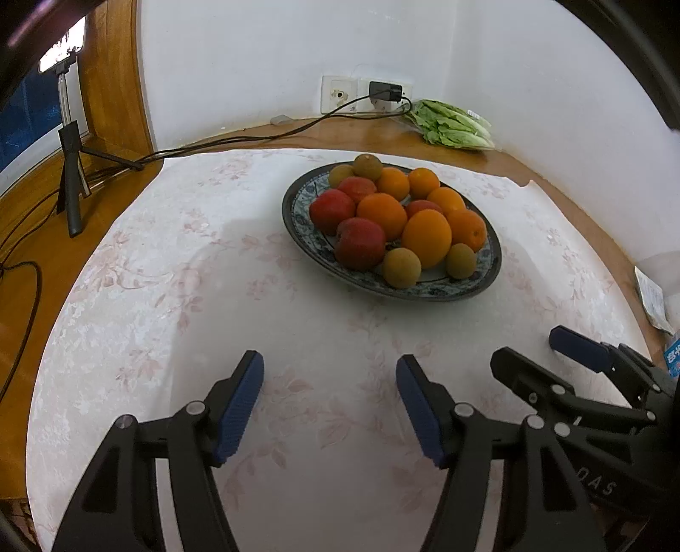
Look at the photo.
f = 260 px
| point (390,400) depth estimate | 11.8 cm. |
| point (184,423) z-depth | 6.4 cm. |
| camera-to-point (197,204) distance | 21.1 cm. |
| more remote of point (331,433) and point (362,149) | Point (362,149). |
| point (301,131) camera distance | 37.5 cm. |
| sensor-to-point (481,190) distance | 27.6 cm. |
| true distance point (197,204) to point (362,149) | 24.3 cm. |
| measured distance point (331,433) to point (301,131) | 42.6 cm. |
